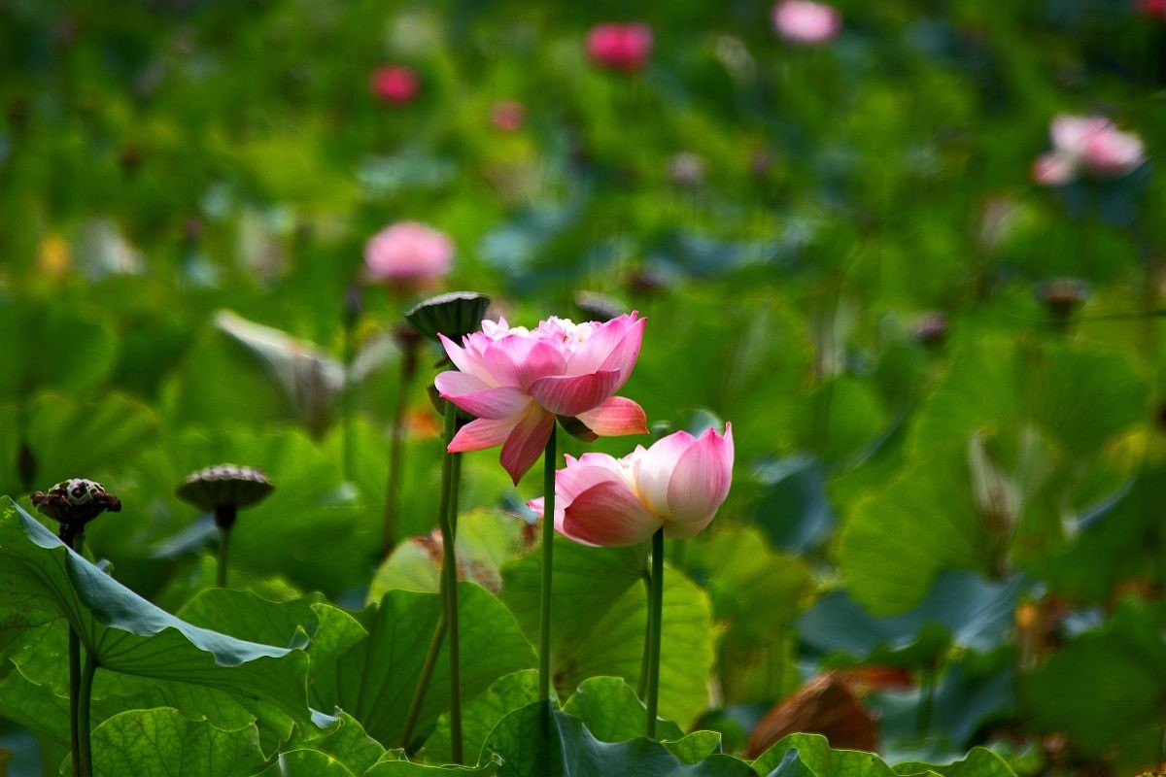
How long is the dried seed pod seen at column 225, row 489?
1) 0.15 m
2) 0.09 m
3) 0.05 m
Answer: 2) 0.09 m
